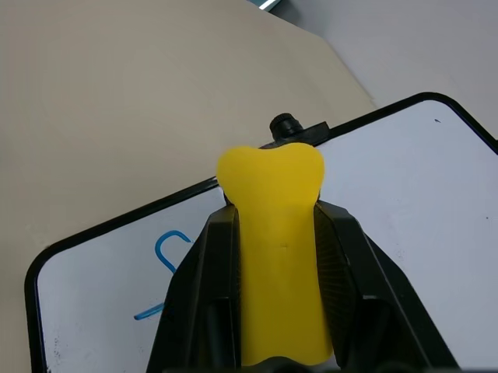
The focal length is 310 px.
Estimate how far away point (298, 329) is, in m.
0.082
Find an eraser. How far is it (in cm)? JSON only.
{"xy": [275, 234], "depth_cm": 9.2}
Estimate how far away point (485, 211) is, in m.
0.117
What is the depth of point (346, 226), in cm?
7.7
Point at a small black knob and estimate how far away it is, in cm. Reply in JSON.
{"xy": [285, 124], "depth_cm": 13.1}
